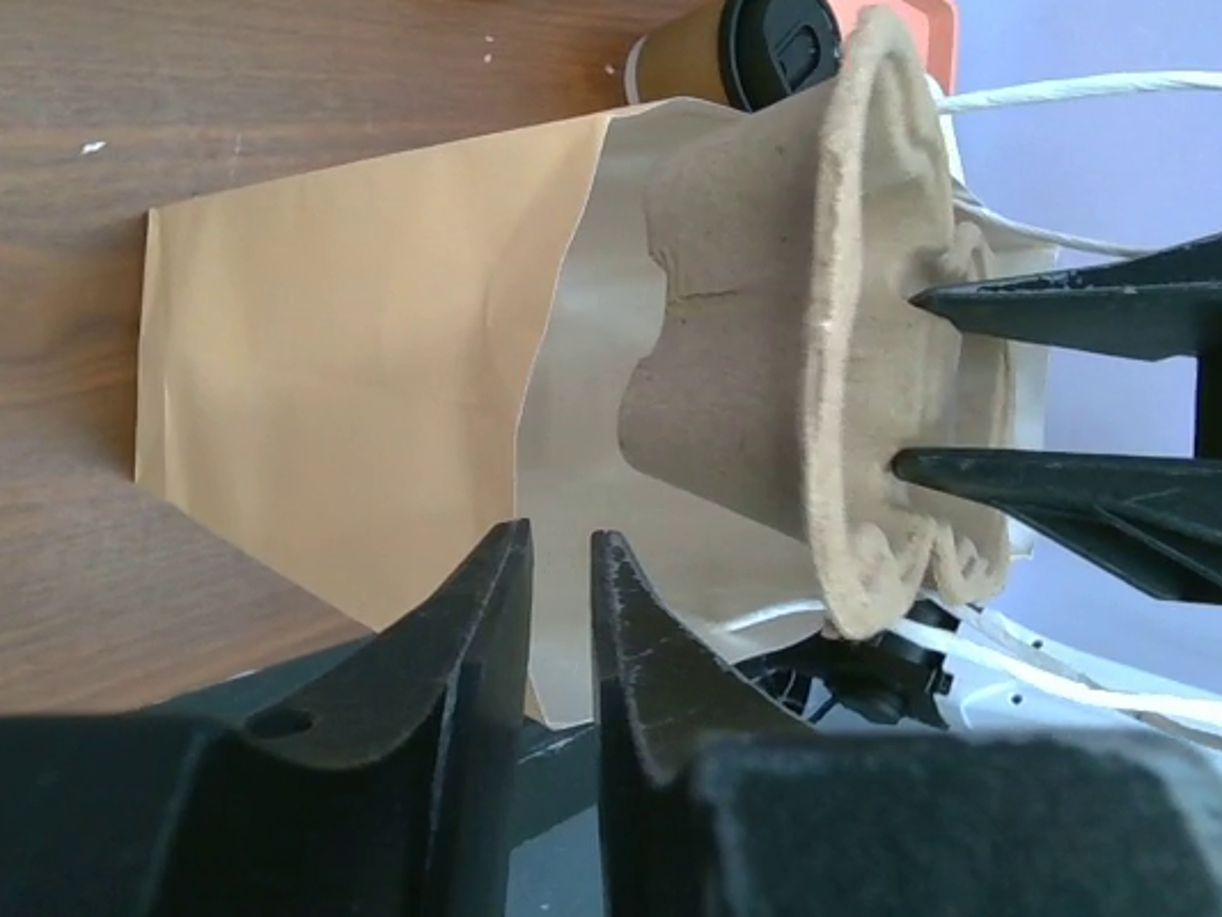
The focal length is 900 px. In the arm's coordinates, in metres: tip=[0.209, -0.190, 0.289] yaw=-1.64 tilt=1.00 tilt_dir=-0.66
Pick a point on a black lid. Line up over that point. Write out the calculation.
Black lid: pixel (780, 51)
Where the gripper would land: (137, 423)
Error right in the image ≈ 0.278 m
Error up in the image ≈ 0.178 m
Image right, in the arm's axes = (cos(yaw), sin(yaw)) = (cos(-1.64), sin(-1.64)) = (-0.069, -0.998)
Image up, in the arm's axes = (-sin(yaw), cos(yaw)) = (0.998, -0.069)
Move = error right * image right + error up * image up = 0.278 * (-0.069, -0.998) + 0.178 * (0.998, -0.069) = (0.158, -0.290) m
Goal = tip + move = (0.209, -0.190) + (0.158, -0.290) = (0.367, -0.480) m
Length of the move = sqrt(0.158^2 + (-0.290)^2) = 0.330 m
Lined up already (within 0.02 m)? 0.330 >= 0.02, so no
